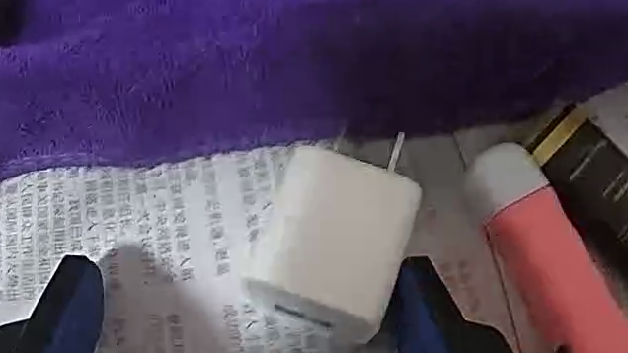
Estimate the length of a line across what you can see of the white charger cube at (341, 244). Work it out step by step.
Physical span ≈ 2.5 cm
Edge pixels: (271, 216), (399, 268)
Span in the image = √((399 - 271)² + (268 - 216)²) = 138 px
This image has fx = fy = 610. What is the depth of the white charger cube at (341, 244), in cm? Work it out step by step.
Distance from the camera = focal length · physical span / span in the image = 610 · 2.5 / 138 = 11.1 cm
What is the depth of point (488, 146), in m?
0.138
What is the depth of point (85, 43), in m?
0.112
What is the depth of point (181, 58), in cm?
11.2
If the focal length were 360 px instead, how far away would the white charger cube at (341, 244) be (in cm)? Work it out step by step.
Distance from the camera = focal length · physical span / span in the image = 360 · 2.5 / 138 = 6.5 cm
